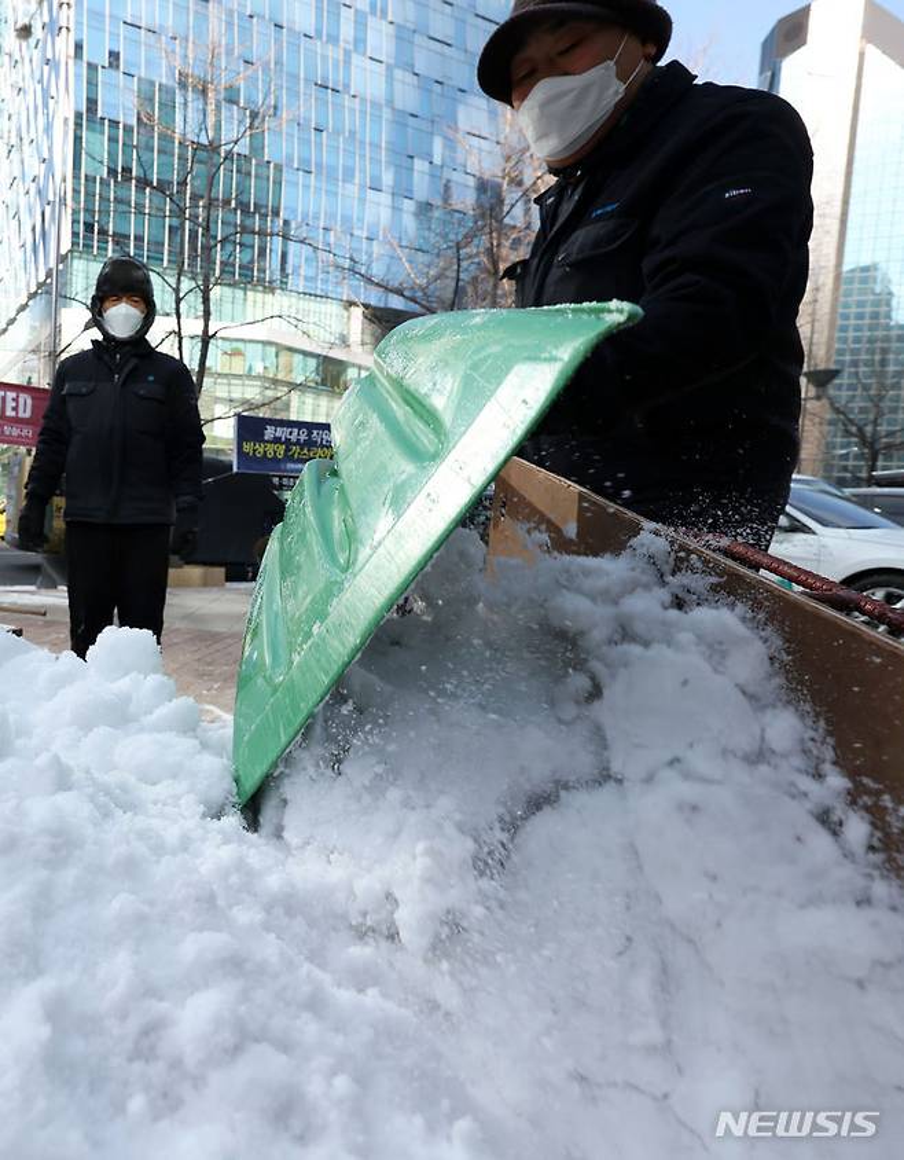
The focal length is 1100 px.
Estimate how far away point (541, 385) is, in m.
1.189
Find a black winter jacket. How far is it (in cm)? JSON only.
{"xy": [693, 290], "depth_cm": 150.0}
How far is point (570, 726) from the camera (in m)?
1.429
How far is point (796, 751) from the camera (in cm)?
133.3
